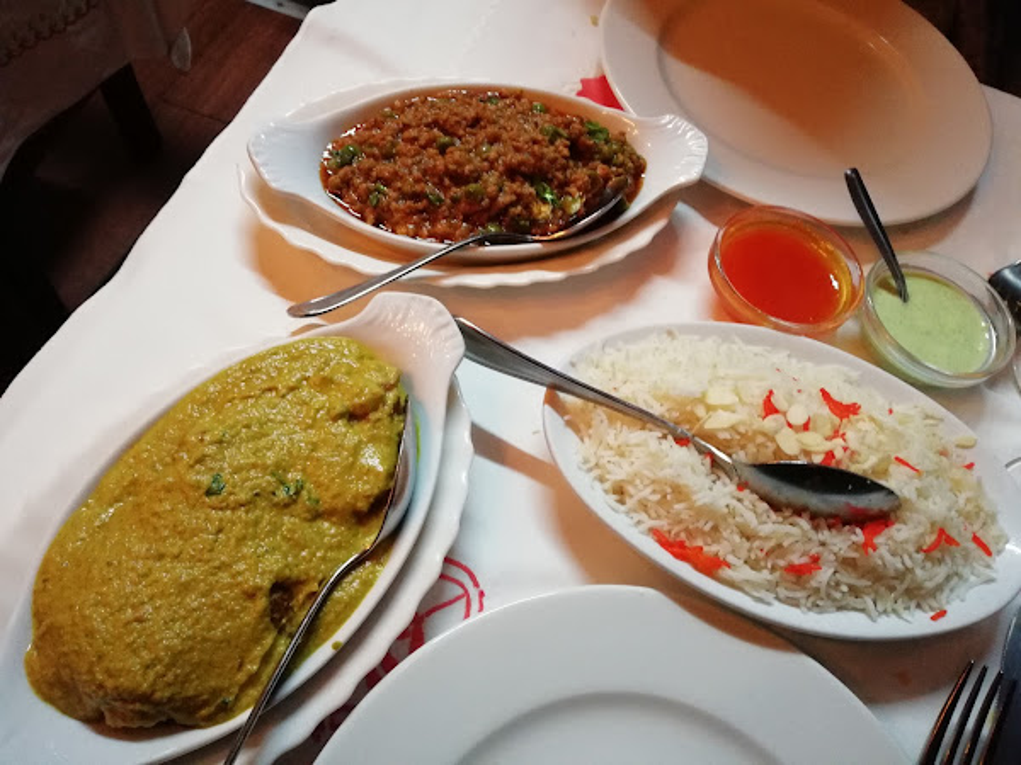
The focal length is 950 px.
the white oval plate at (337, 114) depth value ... 492 mm
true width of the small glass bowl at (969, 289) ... 76 mm
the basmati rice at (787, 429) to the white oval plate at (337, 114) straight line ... 276 mm
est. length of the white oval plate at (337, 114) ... 232 mm
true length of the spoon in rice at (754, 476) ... 189 mm
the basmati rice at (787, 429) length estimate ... 185 mm
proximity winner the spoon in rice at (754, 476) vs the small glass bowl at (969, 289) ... the spoon in rice
